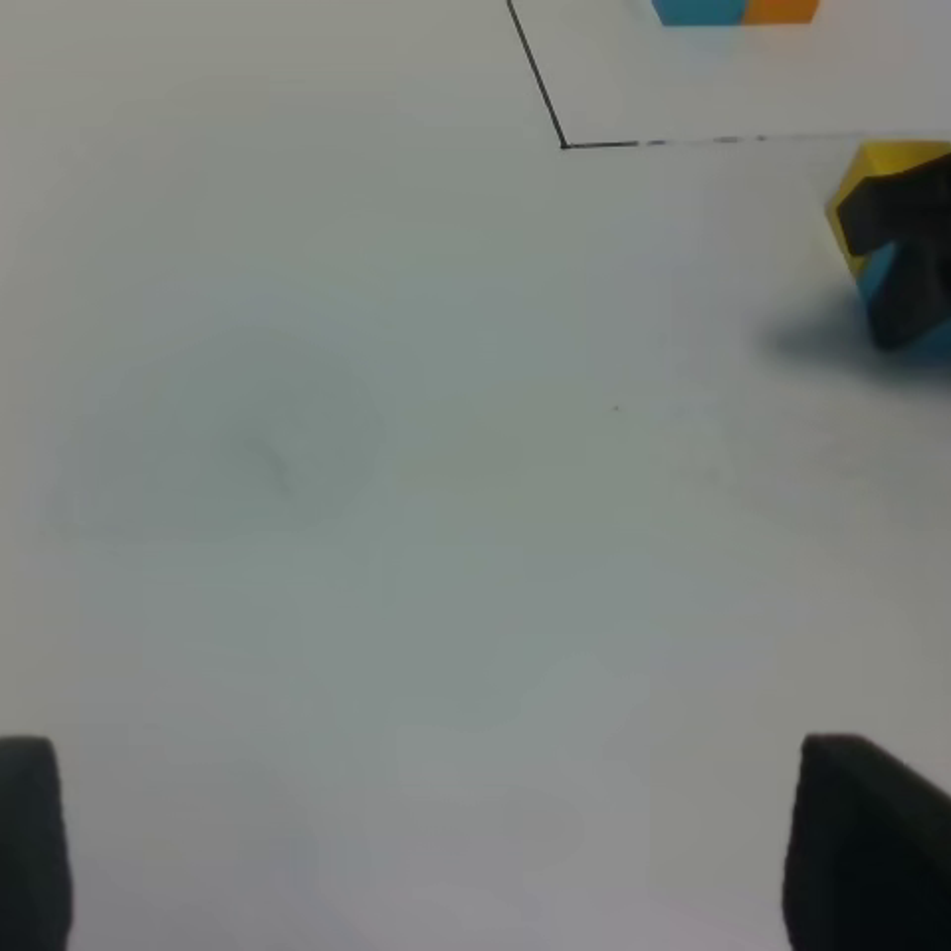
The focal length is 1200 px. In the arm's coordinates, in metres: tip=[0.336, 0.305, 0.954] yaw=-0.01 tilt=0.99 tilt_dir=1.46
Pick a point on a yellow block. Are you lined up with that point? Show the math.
Yellow block: pixel (878, 157)
Spot straight below the gripper: below the picture
Offset right in the picture ≈ 0.220 m
Offset up in the picture ≈ 0.335 m
Picture right, in the arm's axes = (cos(yaw), sin(yaw)) = (cos(-0.01), sin(-0.01)) = (1.000, -0.010)
Picture up, in the arm's axes = (-sin(yaw), cos(yaw)) = (0.010, 1.000)
Move = offset right × picture right + offset up × picture up = 0.220 × (1.000, -0.010) + 0.335 × (0.010, 1.000) = (0.223, 0.333) m
Target = tip + move = (0.336, 0.305) + (0.223, 0.333) = (0.559, 0.638) m
Distance to move = √(0.223² + 0.333²) = 0.401 m
Lined up (within 0.02 m)? 0.401 ≥ 0.02, so no
